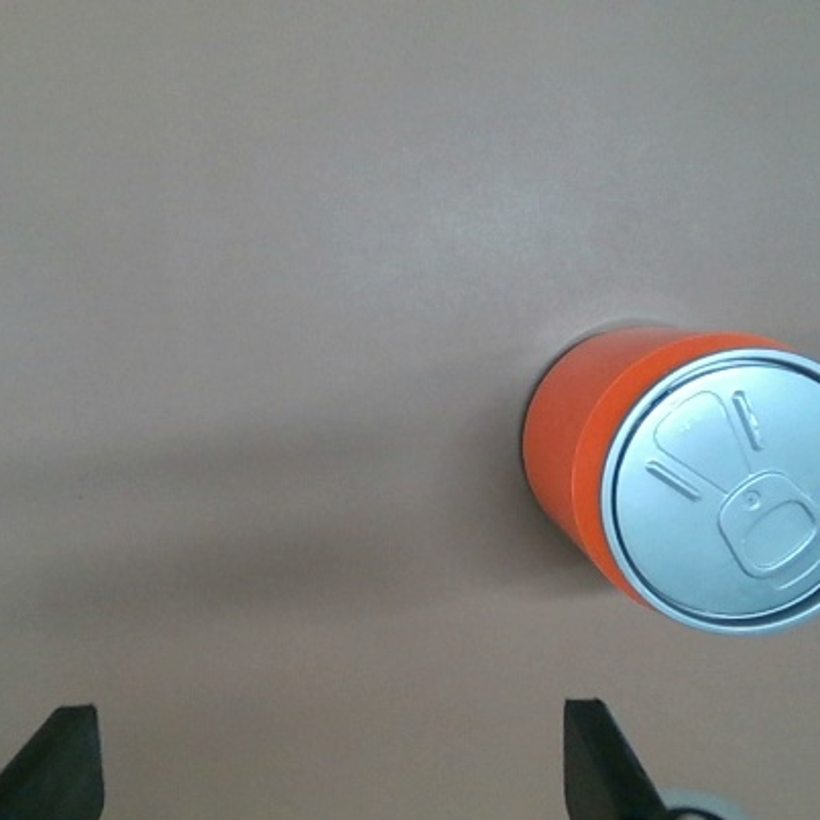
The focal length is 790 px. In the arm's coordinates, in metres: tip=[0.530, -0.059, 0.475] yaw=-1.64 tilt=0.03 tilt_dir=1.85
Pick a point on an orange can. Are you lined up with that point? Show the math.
Orange can: at (713, 464)
Going straight down, the gripper lands at: (381, 426)
Error right in the picture ≈ 0.188 m
Error up in the picture ≈ 0.002 m
Picture right, in the arm's axes = (cos(yaw), sin(yaw)) = (cos(-1.64), sin(-1.64)) = (-0.069, -0.998)
Picture up, in the arm's axes = (-sin(yaw), cos(yaw)) = (0.998, -0.069)
Move = error right × picture right + error up × picture up = 0.188 × (-0.069, -0.998) + 0.002 × (0.998, -0.069) = (-0.011, -0.188) m
New position = tip + move = (0.530, -0.059) + (-0.011, -0.188) = (0.519, -0.247) m
Length of the move = √((-0.011)² + (-0.188)²) = 0.188 m
Lined up (within 0.02 m)? 0.188 ≥ 0.02, so no
